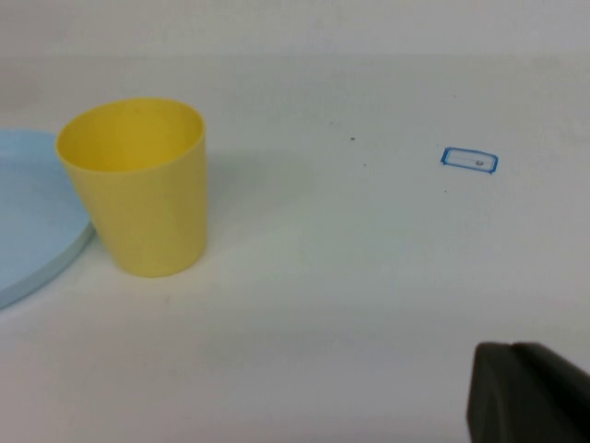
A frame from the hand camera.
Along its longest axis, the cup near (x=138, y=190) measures 4.1 inches.
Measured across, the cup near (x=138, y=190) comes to 2.6 inches.
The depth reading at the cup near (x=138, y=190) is 10.7 inches.
